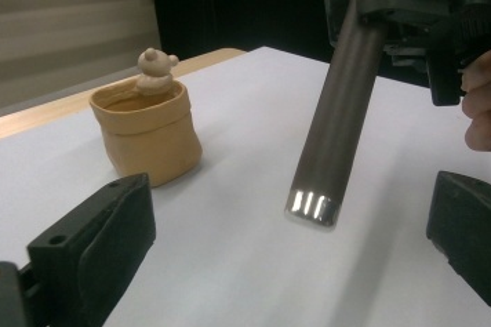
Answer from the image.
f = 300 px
<question>Looking at this picture, how long is the shiny metal end cap? Roughly is fine.</question>
<answer>Physically, the shiny metal end cap is about 16 mm in length.</answer>
<question>Determine whether the shiny metal end cap or the tan pot is closer to the camera.</question>
<answer>Looking at the shiny metal end cap and the tan pot, the camera sits closer to the shiny metal end cap.</answer>
<question>Give the 3D distance separating the shiny metal end cap @ (x=312, y=207) and the tan pot @ (x=152, y=142). Roughly is fine.</question>
<answer>The Euclidean distance from the shiny metal end cap @ (x=312, y=207) to the tan pot @ (x=152, y=142) measures 182 mm.</answer>
